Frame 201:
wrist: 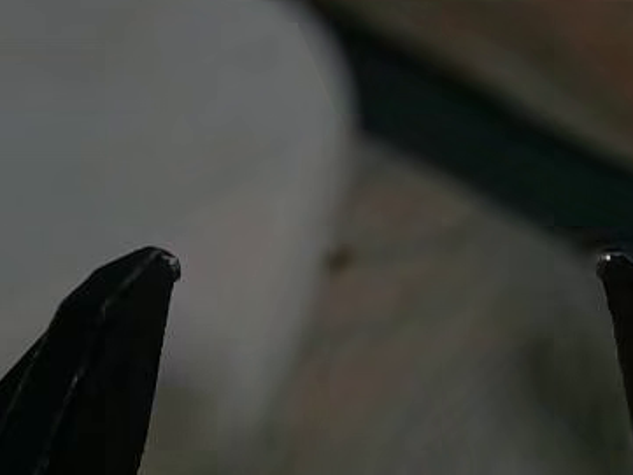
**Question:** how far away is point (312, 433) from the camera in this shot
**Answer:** About 83.2 cm

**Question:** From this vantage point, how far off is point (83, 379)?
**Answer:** About 7.9 cm

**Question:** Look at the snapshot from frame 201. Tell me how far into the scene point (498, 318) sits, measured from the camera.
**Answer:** About 82.2 cm

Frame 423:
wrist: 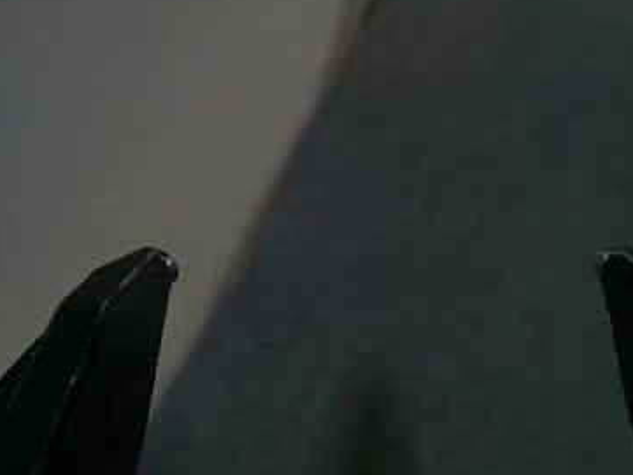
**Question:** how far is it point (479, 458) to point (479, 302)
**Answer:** About 5.0 cm

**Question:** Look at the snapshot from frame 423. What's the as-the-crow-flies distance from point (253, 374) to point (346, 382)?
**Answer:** About 3.1 cm

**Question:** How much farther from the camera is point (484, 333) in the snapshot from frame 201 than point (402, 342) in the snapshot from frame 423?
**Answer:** 59.3 cm

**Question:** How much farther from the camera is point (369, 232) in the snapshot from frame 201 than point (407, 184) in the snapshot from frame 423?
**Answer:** 62.9 cm

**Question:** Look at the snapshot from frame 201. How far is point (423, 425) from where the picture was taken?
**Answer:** About 81.1 cm

